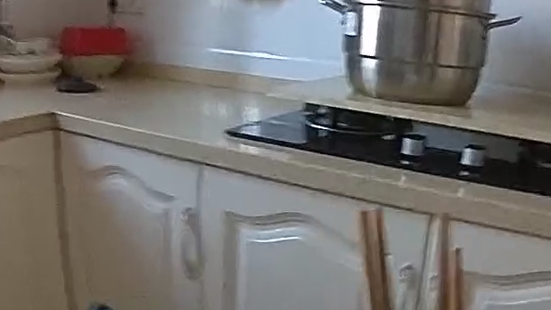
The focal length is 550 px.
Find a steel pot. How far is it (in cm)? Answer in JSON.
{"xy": [418, 23], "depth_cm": 94.2}
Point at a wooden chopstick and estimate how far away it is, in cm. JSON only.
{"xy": [374, 229], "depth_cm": 24.7}
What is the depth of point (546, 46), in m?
1.187
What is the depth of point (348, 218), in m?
0.823
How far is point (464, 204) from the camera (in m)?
0.742
